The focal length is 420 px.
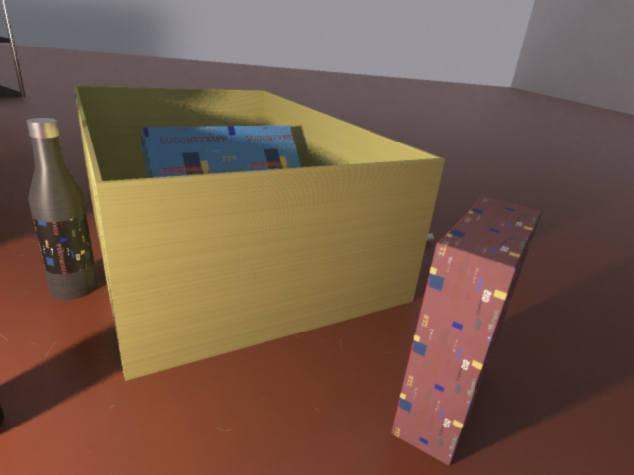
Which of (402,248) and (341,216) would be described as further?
(402,248)

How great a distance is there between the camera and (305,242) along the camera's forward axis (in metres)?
0.48

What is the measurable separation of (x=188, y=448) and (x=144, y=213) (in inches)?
8.58

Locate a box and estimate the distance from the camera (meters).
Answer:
(462, 322), 0.331 meters

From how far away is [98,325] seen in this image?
1.707 feet

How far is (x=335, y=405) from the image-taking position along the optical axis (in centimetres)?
43.9

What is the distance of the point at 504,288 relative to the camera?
11.96 inches

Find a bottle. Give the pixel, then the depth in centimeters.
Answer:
(59,217), 51.2 centimeters

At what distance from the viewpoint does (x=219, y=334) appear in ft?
1.57

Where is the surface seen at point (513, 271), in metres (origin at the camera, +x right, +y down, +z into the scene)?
(0.140, 0.024, 0.296)

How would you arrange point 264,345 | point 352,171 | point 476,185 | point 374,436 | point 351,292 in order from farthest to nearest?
point 476,185 → point 351,292 → point 264,345 → point 352,171 → point 374,436

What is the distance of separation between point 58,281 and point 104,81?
2328 millimetres

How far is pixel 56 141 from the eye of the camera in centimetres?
49.5

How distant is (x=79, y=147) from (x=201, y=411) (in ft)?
3.47

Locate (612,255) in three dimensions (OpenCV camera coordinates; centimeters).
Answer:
(60.0, 3.7, 84.7)

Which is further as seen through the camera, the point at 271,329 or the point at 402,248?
the point at 402,248

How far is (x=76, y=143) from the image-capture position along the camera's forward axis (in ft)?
4.04

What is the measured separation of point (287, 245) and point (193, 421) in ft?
0.66

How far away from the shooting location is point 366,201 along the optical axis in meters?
0.50
